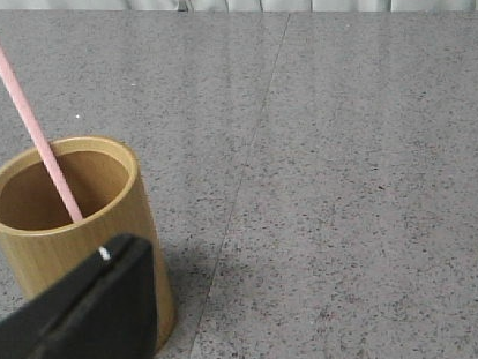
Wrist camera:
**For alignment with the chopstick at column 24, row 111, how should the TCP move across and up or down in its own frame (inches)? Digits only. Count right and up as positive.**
(-6.4, -1.6)

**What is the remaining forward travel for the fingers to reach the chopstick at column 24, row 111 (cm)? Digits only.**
20.6

